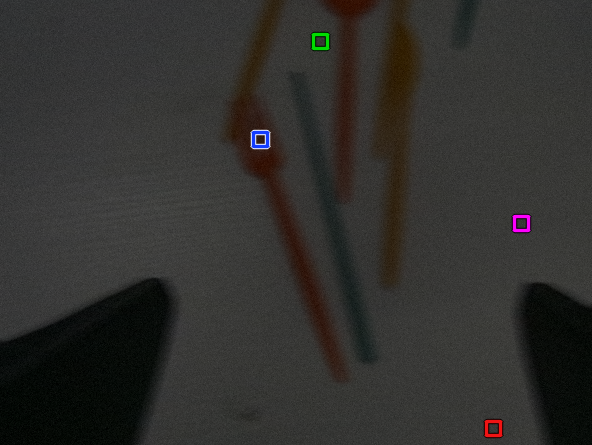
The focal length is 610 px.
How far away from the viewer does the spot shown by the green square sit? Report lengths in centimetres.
40.2

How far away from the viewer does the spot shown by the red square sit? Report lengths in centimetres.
33.8

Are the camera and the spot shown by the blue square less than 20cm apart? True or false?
false

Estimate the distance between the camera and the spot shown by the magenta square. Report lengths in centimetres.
37.5

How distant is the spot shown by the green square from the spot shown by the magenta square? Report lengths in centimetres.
17.7

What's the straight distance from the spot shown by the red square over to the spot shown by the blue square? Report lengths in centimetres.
22.0

